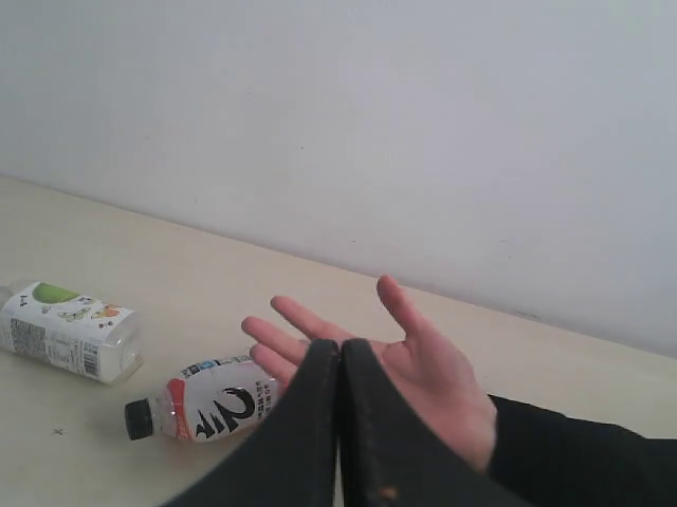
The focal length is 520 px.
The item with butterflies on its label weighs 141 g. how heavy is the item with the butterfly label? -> 141 g
Would you say the surface at 188,191 lies more than 470 millimeters from where the camera is? Write 1 for yes and 0 for no. -> 1
In this picture, how far from the camera is the green-and-white label at pixel 66,330, in millimeters? Tell me briefly. -> Looks like 496 millimeters.
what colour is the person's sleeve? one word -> Black
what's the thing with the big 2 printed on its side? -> It's a bottle lying on its side.
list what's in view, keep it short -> two bottles, a hand, a table, a wall
Quick one: depth of the black-capped red-and-white bottle at pixel 212,399, in millimeters? Tell me briefly. -> Approximately 442 millimeters.
Depth reading at the surface at 654,239, in millimeters? Tell me briefly. -> That's 638 millimeters.
